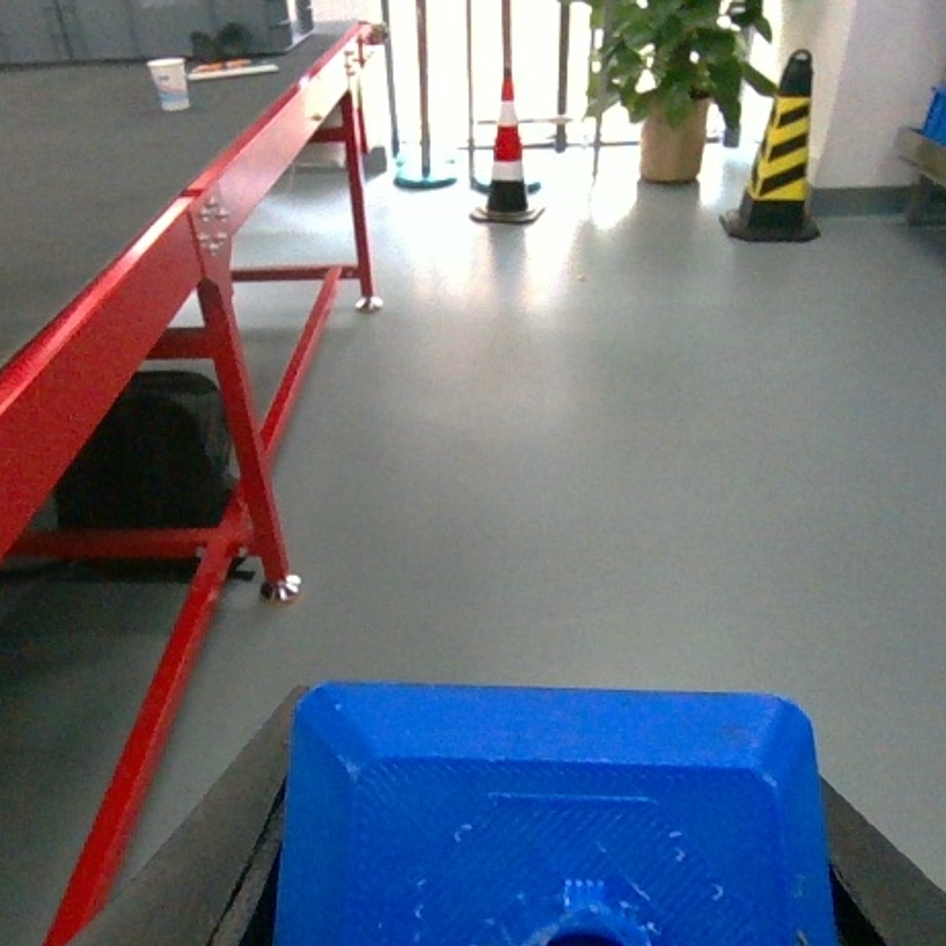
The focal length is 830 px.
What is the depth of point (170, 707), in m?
1.280
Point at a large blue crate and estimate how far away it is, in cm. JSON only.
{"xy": [484, 834], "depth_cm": 6.1}
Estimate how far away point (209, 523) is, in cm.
164.0
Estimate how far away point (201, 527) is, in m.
1.637
